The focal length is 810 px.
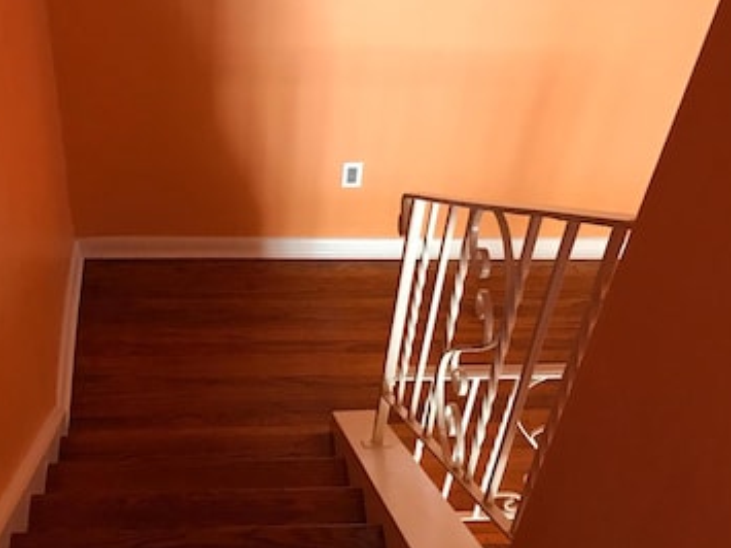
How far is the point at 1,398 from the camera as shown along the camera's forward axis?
1947 mm

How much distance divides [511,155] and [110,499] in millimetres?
2267

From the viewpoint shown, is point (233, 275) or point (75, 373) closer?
point (75, 373)

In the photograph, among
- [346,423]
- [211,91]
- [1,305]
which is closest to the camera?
[1,305]

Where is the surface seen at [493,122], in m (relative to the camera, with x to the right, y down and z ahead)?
(0.53, -0.64, 3.52)

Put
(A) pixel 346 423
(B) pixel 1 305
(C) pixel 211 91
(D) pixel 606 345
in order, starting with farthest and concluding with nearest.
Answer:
(C) pixel 211 91 → (A) pixel 346 423 → (B) pixel 1 305 → (D) pixel 606 345

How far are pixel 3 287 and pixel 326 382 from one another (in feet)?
4.85

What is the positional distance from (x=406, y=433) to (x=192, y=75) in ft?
5.40

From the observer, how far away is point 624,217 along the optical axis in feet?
4.25

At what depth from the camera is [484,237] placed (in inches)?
152

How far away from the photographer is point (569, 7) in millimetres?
3271

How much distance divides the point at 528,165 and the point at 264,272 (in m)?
1.26

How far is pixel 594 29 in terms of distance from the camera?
10.9ft

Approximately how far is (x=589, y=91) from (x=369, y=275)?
122cm

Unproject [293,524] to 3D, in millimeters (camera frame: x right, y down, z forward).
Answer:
(-199, 680, 2189)

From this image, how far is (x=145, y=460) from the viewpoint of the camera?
2536 mm

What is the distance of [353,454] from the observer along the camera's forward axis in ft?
7.94

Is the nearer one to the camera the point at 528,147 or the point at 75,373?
the point at 75,373

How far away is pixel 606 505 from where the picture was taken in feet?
3.53

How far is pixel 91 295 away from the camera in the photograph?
11.2 ft

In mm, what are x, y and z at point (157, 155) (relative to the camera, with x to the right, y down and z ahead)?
(-891, -507, 3375)

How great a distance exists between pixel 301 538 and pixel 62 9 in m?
2.16

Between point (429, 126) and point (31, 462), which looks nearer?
point (31, 462)
